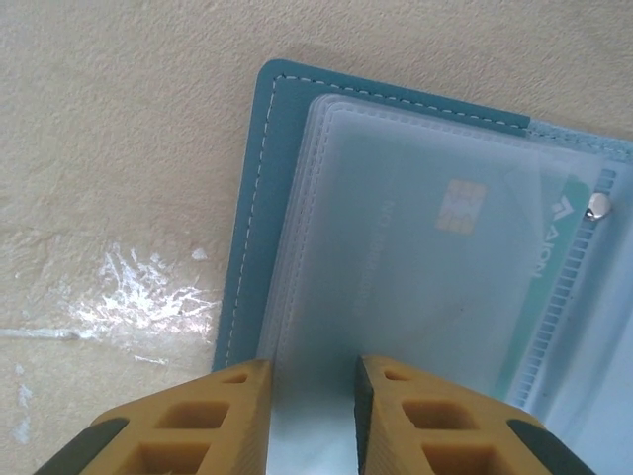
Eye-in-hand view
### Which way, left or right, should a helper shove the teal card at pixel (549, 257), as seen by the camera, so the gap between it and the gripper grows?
Right.

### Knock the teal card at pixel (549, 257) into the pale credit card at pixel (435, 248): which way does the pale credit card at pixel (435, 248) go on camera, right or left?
Left.

